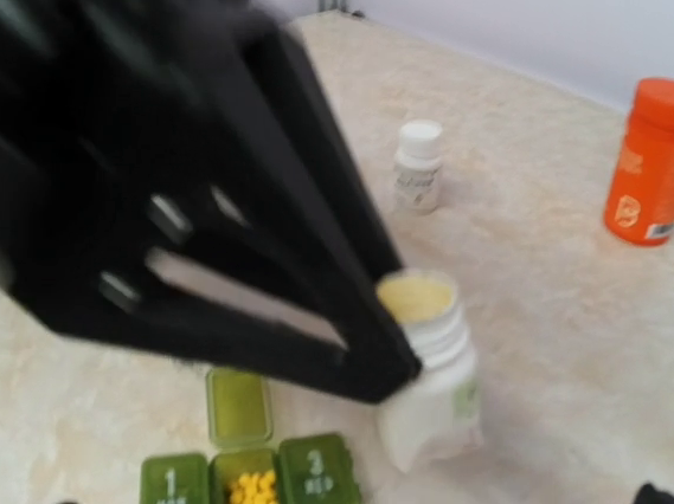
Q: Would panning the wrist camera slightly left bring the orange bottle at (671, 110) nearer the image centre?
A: no
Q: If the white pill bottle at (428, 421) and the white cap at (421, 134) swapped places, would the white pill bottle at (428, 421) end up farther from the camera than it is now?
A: yes
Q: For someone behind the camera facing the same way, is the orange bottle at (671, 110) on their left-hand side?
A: no
